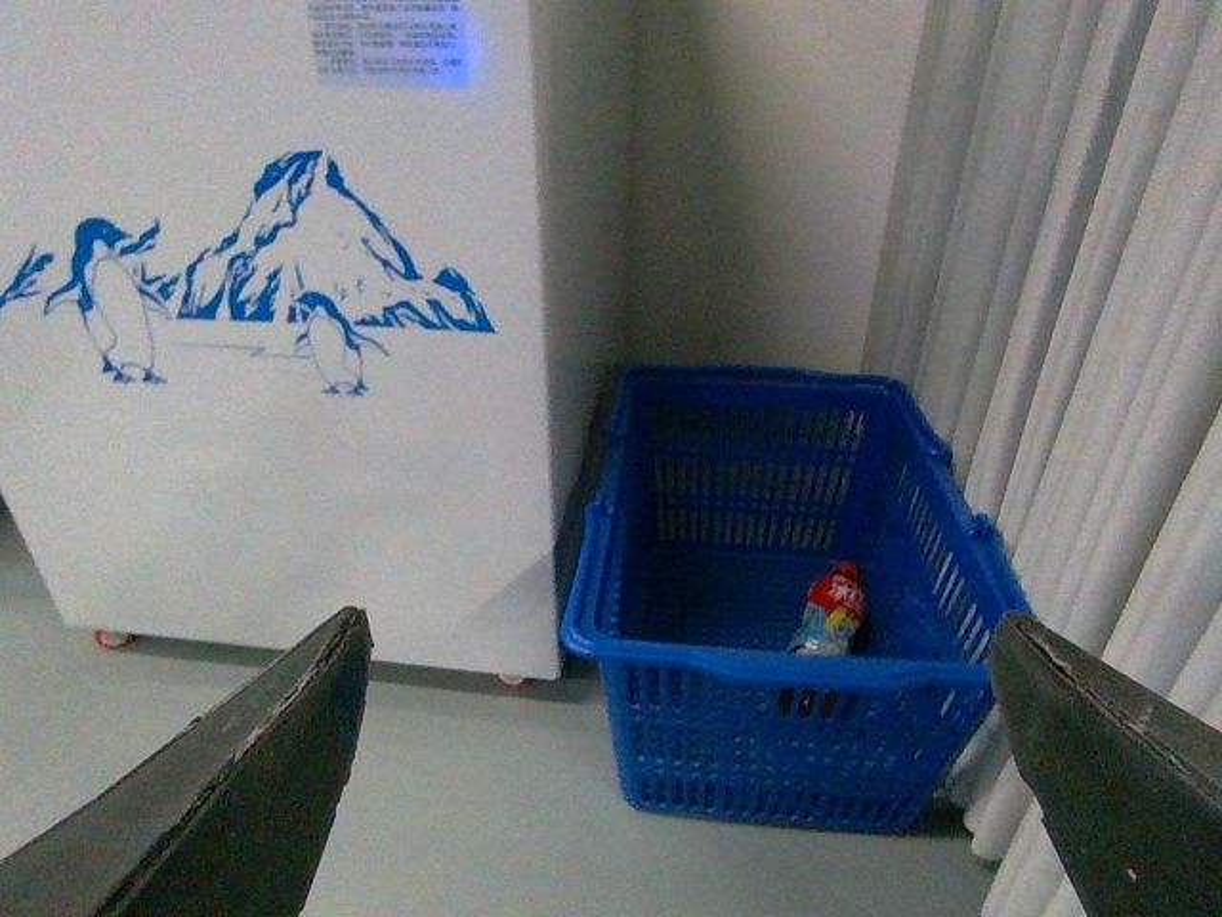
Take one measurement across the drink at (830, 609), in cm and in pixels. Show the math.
Physical span ≈ 5.9 cm
Edges: (806, 602), (861, 620)
Span in pixels = √((861 - 806)² + (620 - 602)²) = 58 px
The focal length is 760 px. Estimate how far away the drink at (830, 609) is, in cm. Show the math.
Depth = focal length · physical span / span in pixels = 760 · 5.9 / 58 = 77.3 cm
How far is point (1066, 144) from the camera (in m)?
0.51
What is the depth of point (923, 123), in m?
0.79
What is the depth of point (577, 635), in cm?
57.0
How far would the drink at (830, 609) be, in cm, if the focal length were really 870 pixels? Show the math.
Depth = focal length · physical span / span in pixels = 870 · 5.9 / 58 = 88.5 cm
